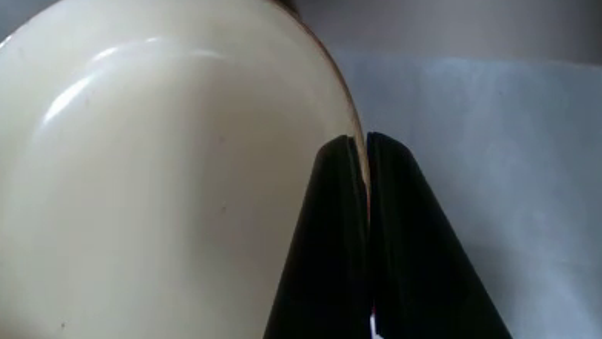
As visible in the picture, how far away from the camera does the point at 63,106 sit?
0.601 ft

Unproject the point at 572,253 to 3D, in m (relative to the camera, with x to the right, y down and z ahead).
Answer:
(0.380, 0.118, 0.681)

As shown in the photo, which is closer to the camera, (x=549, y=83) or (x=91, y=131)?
(x=91, y=131)

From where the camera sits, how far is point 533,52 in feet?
1.827

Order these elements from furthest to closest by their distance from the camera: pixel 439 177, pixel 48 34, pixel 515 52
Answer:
pixel 439 177, pixel 515 52, pixel 48 34

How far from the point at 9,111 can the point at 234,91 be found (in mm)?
81

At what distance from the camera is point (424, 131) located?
745 mm

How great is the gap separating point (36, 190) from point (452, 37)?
0.514m

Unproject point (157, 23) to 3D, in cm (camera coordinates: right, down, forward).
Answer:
(-4.8, -4.9, 17.0)

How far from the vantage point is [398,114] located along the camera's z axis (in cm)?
75.7

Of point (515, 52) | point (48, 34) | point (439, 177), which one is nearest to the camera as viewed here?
point (48, 34)

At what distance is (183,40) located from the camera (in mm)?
170

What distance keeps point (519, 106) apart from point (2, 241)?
0.682 metres

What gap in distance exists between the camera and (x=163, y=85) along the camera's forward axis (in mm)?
175

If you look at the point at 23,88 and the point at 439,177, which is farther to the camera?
the point at 439,177

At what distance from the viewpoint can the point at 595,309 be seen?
672 millimetres

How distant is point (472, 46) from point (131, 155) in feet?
1.634

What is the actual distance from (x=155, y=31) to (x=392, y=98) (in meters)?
0.621

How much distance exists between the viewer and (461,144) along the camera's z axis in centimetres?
72.9

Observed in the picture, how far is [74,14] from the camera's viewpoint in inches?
6.75

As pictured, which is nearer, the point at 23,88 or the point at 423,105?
the point at 23,88

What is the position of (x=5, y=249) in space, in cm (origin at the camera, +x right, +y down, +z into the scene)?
(-10.0, 2.7, 17.4)

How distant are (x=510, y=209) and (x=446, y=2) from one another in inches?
12.37
